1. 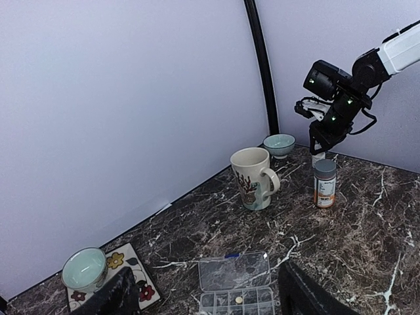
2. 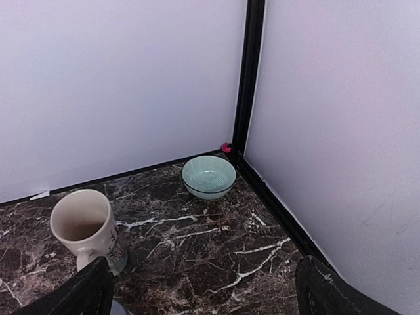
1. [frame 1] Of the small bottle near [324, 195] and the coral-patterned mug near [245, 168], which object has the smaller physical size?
small bottle
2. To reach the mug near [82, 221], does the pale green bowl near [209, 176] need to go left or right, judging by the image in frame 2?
left
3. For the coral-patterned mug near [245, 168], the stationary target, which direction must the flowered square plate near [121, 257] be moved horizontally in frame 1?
right
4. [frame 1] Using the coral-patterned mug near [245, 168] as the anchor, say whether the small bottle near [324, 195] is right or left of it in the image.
right
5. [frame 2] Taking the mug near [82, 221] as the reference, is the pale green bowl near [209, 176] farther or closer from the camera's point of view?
farther
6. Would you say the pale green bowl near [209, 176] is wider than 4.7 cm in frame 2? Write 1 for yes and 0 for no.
1
